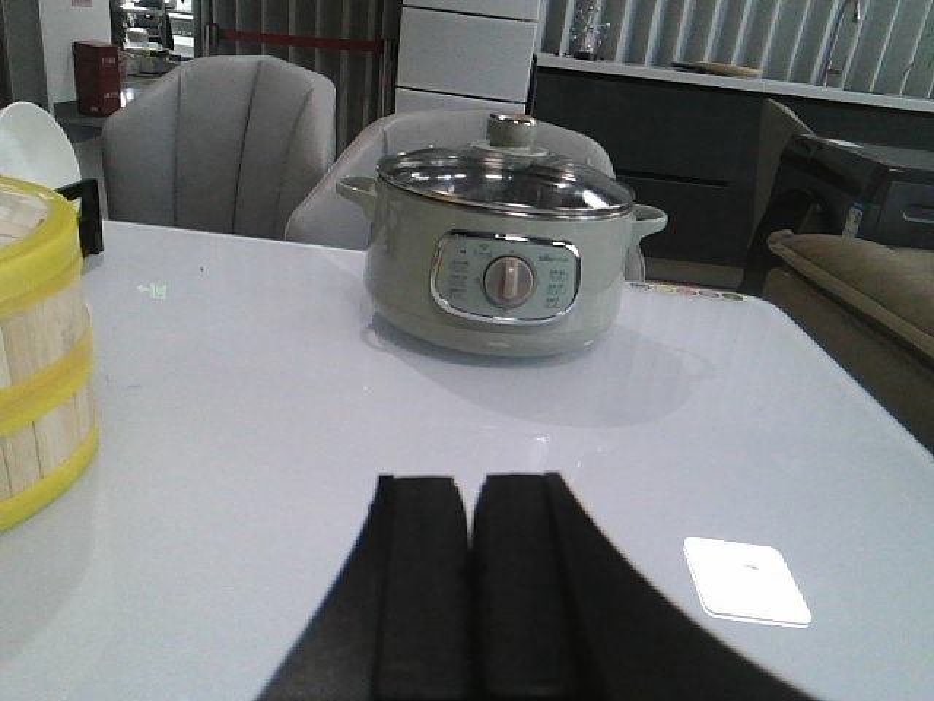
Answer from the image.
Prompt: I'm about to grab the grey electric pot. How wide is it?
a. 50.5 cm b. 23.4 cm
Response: b.

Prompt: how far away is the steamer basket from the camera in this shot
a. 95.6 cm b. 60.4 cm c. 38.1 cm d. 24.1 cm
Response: c.

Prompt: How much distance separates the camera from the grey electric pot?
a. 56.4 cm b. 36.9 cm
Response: a.

